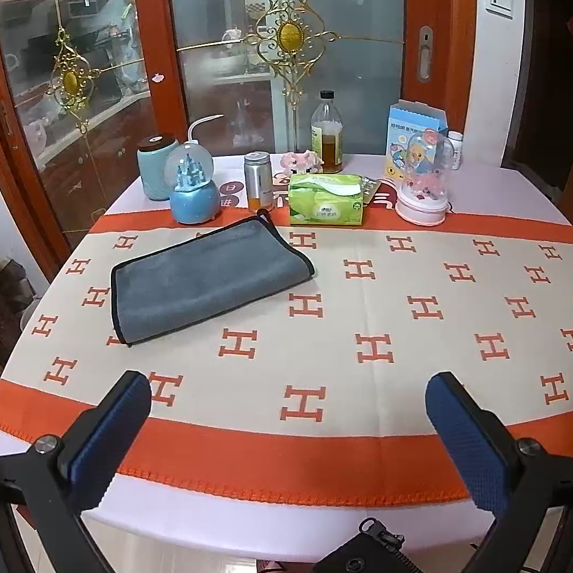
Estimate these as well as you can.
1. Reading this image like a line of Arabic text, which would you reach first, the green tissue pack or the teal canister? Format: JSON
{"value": "the green tissue pack"}
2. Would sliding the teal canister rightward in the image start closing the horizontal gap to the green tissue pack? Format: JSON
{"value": "yes"}
